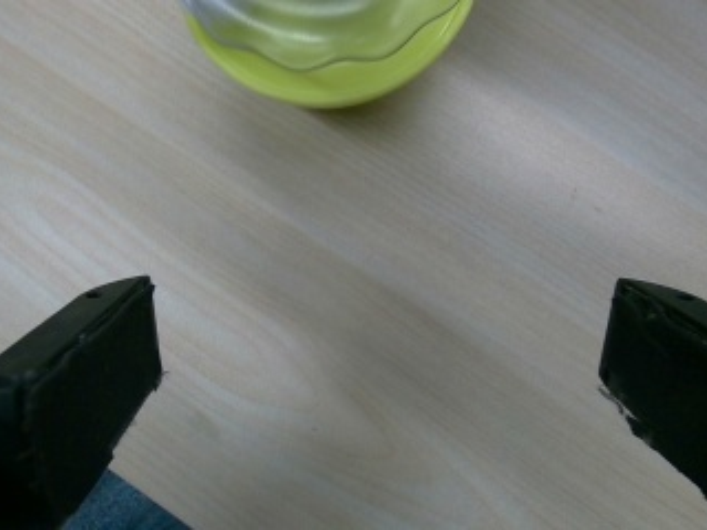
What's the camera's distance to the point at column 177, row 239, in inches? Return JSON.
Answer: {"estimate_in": 6.6}
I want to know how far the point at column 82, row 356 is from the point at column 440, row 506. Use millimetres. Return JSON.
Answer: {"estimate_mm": 136}
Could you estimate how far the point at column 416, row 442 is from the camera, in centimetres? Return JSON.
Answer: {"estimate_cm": 16.4}
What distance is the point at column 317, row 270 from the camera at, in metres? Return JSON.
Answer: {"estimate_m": 0.167}
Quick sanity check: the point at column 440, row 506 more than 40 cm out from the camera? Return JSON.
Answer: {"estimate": false}
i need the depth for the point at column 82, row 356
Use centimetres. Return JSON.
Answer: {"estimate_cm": 6.7}
